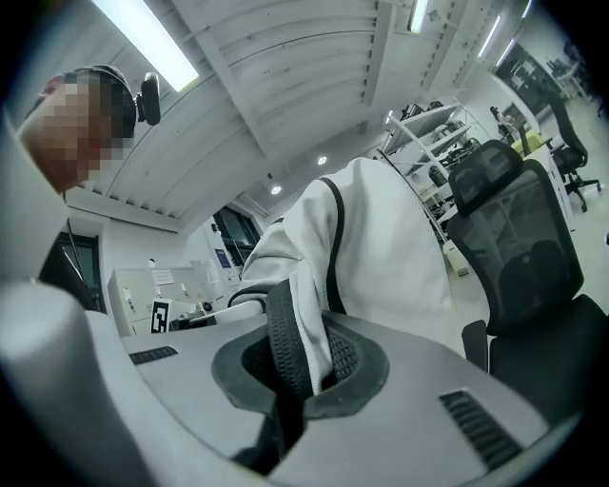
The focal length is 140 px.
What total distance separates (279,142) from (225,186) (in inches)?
42.46

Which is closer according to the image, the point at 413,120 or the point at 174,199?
the point at 413,120

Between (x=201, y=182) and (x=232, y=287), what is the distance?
210.6cm

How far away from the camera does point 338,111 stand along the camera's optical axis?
1930 mm

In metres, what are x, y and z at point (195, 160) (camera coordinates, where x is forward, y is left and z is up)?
(1.445, 1.419, 0.991)

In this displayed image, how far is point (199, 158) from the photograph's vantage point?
146.3 centimetres

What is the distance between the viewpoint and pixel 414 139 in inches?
45.89

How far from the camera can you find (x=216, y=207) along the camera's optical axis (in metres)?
2.113

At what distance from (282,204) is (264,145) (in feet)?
18.503

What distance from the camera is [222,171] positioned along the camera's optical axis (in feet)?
6.174

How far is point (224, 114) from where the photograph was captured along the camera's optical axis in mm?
1178

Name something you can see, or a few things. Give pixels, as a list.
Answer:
- bag (381, 256)

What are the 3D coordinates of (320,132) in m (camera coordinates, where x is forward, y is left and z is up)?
(1.923, -0.220, 1.615)

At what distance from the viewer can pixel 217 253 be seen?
2.886 m

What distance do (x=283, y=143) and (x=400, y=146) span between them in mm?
1825

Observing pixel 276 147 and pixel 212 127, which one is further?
pixel 276 147

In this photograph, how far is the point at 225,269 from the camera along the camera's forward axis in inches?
111.54
